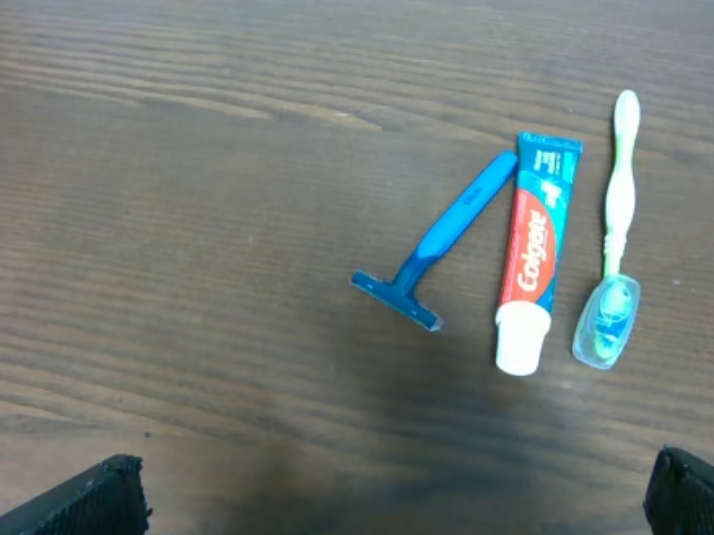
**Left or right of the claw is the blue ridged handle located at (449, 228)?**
In this image, the blue ridged handle located at (449, 228) sits on the gripper's right.

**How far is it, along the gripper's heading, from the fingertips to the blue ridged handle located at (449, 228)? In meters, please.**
Measured along the approach axis, the fingertips are short of the blue ridged handle located at (449, 228) by 0.154 m.

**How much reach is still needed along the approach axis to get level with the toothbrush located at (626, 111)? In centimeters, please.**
Ignoring sideways offset, the toothbrush located at (626, 111) is ahead of the fingertips along the tool axis by 24.3 cm.

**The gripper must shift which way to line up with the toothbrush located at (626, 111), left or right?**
The toothbrush located at (626, 111) is positioned to the gripper's right.

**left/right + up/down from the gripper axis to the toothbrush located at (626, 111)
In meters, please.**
The in-plane displacement from the gripper axis to the toothbrush located at (626, 111) amounts to 0.137 m right and 0.034 m up.

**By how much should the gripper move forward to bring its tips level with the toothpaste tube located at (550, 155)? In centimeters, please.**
Projected onto the approach axis, the distance from the fingertips to the toothpaste tube located at (550, 155) comes to 20.4 cm.

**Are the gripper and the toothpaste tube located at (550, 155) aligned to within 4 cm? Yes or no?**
No

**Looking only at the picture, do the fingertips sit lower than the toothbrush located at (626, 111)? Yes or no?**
Yes.

